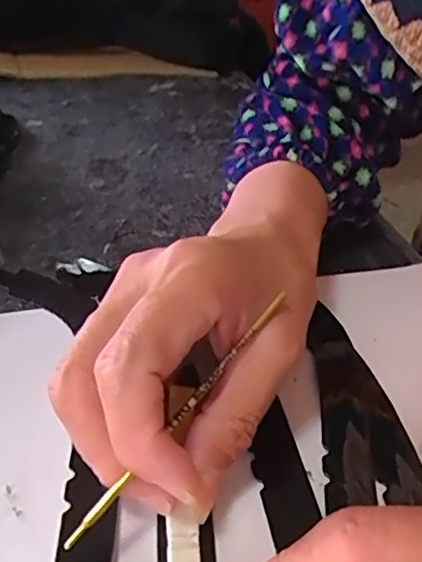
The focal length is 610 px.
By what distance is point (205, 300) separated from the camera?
18.4 centimetres

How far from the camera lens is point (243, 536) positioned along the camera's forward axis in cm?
19.1

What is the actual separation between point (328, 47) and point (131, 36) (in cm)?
29.2

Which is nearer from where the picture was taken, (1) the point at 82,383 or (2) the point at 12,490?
(1) the point at 82,383

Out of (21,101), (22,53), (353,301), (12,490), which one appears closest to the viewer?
(12,490)

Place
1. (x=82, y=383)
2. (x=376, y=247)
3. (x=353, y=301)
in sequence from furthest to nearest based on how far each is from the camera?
(x=376, y=247) → (x=353, y=301) → (x=82, y=383)

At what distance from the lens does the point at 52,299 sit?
293 millimetres

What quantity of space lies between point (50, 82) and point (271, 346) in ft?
1.29

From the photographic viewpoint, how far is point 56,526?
0.638 feet

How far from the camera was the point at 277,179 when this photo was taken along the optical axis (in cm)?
30.1

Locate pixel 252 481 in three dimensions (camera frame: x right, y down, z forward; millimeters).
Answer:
(14, 70, 209)

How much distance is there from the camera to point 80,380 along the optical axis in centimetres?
18.0

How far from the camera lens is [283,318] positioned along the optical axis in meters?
0.21

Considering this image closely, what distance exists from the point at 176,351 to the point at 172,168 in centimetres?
25.0

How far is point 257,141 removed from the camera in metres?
0.33

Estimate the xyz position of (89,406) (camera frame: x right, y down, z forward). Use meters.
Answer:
(-0.035, 0.036, 0.177)

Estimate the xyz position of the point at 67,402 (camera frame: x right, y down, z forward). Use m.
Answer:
(-0.041, 0.035, 0.179)

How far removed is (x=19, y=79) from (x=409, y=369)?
40.2 centimetres

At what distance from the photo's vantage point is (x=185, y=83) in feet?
1.80

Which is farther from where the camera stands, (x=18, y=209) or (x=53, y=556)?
(x=18, y=209)

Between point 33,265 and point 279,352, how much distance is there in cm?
16.1

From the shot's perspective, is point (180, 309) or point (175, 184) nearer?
point (180, 309)

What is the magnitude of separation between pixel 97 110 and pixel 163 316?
33.9 centimetres
